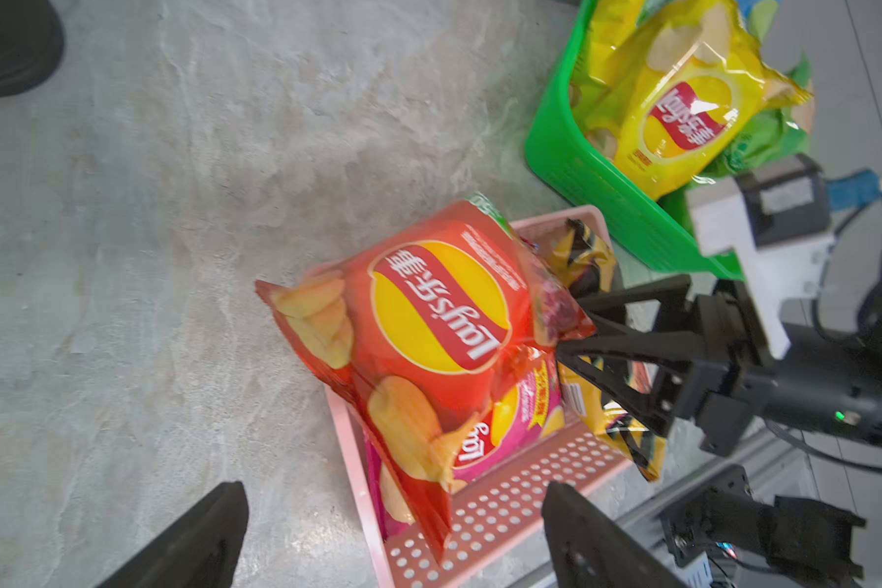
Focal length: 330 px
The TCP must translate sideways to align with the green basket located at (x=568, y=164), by 8 in to the right.
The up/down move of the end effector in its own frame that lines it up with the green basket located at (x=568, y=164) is 2 in up.
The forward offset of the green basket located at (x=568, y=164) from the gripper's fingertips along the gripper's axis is 14 in.
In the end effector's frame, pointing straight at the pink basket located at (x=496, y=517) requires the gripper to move down.
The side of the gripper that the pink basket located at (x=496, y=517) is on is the right.
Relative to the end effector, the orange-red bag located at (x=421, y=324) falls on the right.
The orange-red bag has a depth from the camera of 7 in.
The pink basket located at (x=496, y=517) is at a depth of 12 in.
